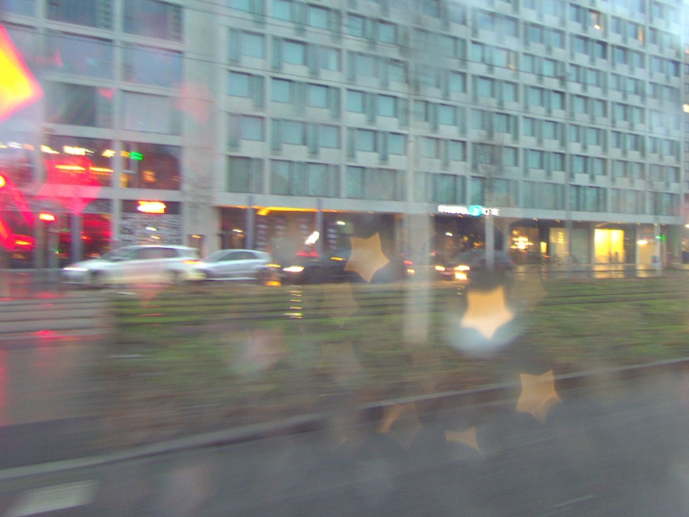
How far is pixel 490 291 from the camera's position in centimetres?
1427

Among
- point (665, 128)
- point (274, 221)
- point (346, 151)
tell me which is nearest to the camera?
point (274, 221)

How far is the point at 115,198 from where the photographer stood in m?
36.2

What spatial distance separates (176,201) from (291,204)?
309 inches

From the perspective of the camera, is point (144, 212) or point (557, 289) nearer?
point (557, 289)

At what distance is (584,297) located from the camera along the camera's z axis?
1283cm

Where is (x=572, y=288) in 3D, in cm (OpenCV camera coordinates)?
(660, 84, 1499)

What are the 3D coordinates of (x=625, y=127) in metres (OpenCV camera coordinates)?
(28.83, -12.90, 52.26)

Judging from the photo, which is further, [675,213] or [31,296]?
[675,213]

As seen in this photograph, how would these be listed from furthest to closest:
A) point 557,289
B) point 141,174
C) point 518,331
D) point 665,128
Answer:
point 665,128, point 141,174, point 557,289, point 518,331

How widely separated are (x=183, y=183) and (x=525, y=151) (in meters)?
29.5

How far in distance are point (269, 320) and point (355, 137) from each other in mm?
33296

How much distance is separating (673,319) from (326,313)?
622 cm

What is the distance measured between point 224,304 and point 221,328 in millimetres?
3378

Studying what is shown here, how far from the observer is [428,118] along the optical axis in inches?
253

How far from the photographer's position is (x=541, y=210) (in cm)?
4786

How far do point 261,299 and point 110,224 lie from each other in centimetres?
2753

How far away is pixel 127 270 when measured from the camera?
68.3ft

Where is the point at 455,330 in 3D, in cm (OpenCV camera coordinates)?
(176, 109, 836)

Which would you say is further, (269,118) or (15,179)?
(269,118)

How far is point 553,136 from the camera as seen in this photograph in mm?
48648

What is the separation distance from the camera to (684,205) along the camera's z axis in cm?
5560

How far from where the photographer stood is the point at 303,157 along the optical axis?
3921 centimetres
